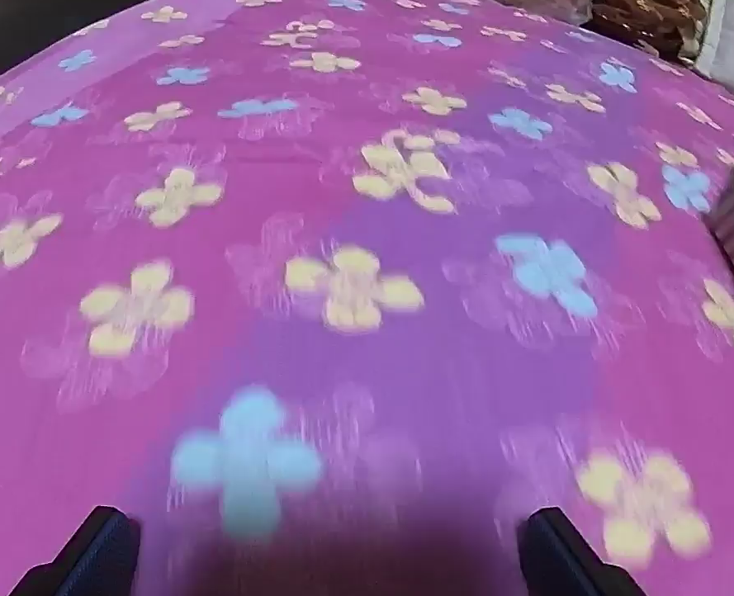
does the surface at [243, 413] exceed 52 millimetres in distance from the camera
yes
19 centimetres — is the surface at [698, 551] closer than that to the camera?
yes
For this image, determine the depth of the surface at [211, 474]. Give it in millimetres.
106 millimetres from the camera.
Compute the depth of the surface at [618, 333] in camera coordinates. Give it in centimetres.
Depth: 14.5 centimetres.
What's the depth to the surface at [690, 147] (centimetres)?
23.8 centimetres or so.
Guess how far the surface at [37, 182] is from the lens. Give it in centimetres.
The camera is 16.7 centimetres from the surface at [37, 182].
